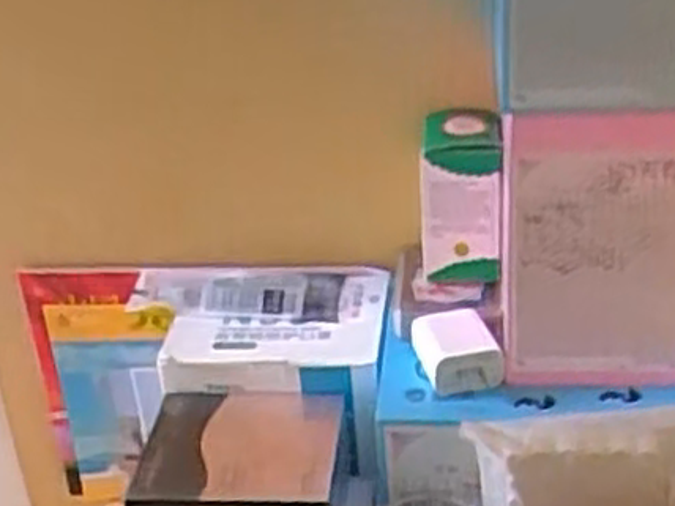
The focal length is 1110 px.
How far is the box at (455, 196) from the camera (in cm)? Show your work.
Opposite edges: (461, 108), (461, 283)
Physical size ≈ 11.7 cm
Apparent size = 283 − 108 = 175 px
Distance = focal length × physical size ÷ apparent size = 1110 × 11.7 ÷ 175 = 74.2 cm
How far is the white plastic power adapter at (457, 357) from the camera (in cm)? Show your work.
Opposite edges: (413, 350), (502, 350)
Physical size ≈ 5.5 cm
Apparent size = 502 − 413 = 89 px
Distance = focal length × physical size ÷ apparent size = 1110 × 5.5 ÷ 89 = 68.6 cm
